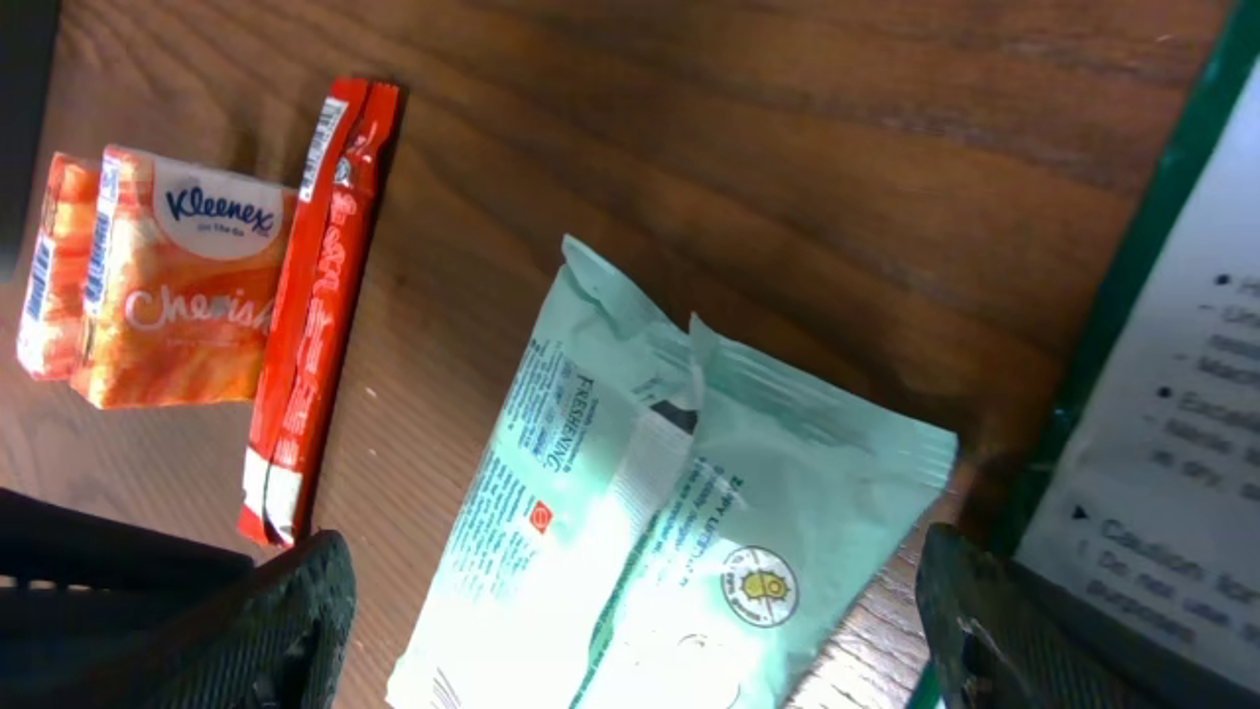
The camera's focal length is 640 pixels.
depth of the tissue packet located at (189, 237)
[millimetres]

Approximately 183 millimetres

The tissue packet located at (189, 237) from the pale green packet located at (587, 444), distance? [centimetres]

Approximately 14.5 centimetres

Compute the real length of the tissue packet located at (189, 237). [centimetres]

Approximately 7.2 centimetres

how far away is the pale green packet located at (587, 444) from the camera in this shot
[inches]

Approximately 4.6 inches

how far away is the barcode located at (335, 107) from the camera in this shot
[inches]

Approximately 7.6 inches

